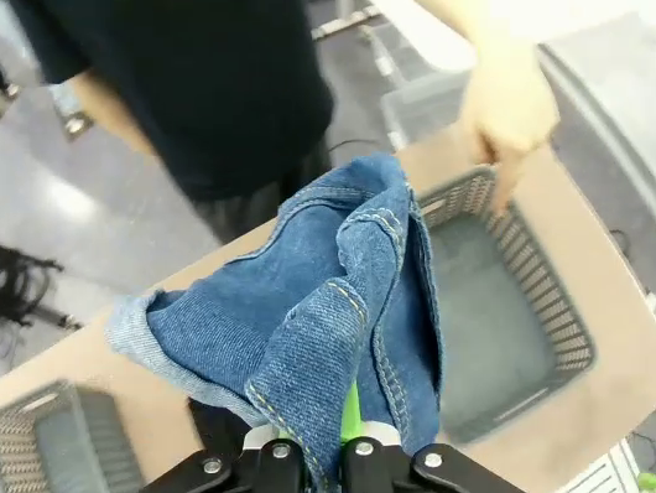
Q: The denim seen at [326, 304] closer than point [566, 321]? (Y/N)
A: Y
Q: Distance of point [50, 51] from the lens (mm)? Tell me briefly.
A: The range from the camera to point [50, 51] is 441 millimeters.
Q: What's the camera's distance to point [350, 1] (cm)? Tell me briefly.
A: The estimated depth of point [350, 1] from the camera is 188 centimeters.
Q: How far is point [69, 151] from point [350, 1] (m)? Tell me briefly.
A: As the crow flies, point [69, 151] to point [350, 1] is 1.56 meters.
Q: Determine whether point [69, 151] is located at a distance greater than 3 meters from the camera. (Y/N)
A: N
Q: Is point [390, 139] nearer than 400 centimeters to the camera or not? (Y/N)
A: Y
